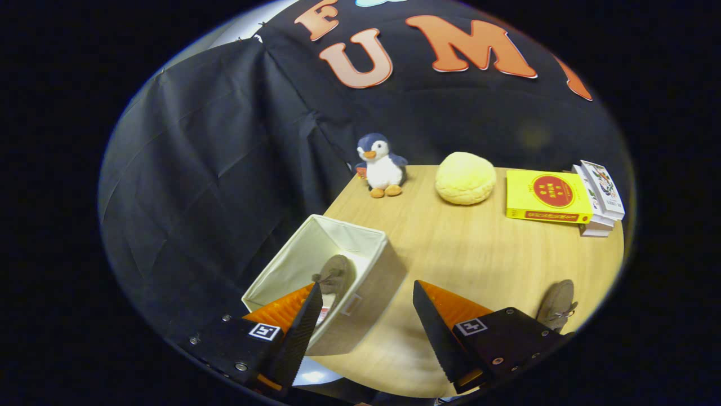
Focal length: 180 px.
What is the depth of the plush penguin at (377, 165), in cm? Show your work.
True size ≈ 16.3 cm
Endpoints: (356, 164), (404, 167)
Size in the image = √((404 − 356)² + (167 − 164)²) = 48 px
Depth = focal length × true size ÷ size in the image = 180 × 16.3 ÷ 48 = 61.1 cm
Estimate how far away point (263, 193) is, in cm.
77.0
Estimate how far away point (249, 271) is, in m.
0.670
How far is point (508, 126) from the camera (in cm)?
40.4
